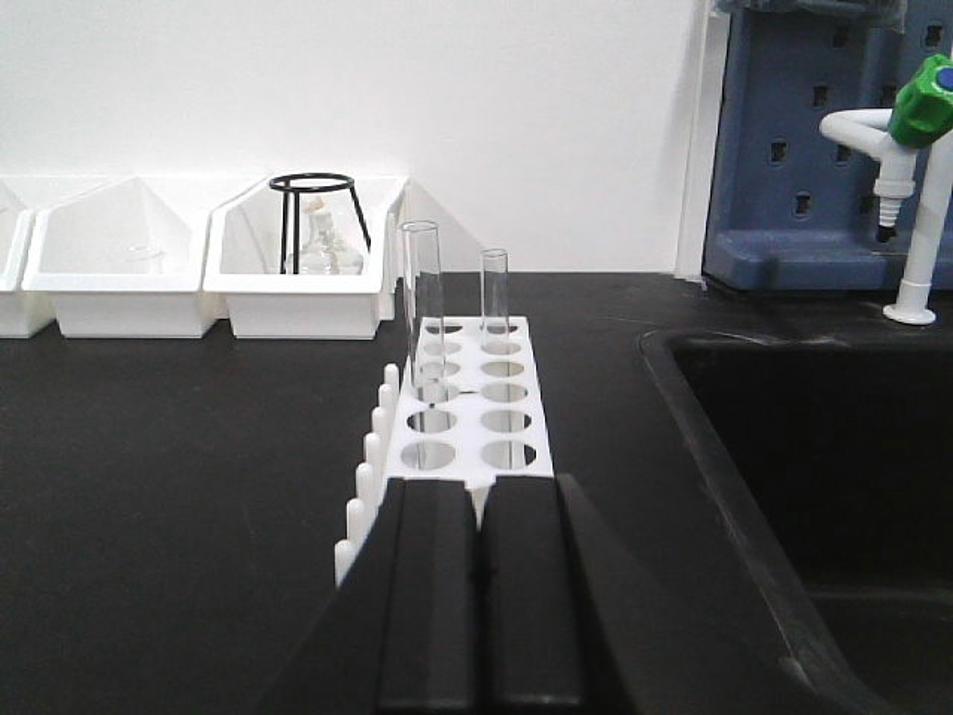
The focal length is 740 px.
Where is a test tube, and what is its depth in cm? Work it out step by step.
Pixel: (495, 276)
Endpoints: (495, 249), (495, 352)
Size in pixels = 352 − 249 = 103 px
Actual size ≈ 5.6 cm
Distance = focal length × actual size ÷ size in pixels = 740 × 5.6 ÷ 103 = 40.2 cm
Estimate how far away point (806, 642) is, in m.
0.34
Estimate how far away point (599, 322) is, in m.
0.71
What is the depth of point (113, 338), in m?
0.68
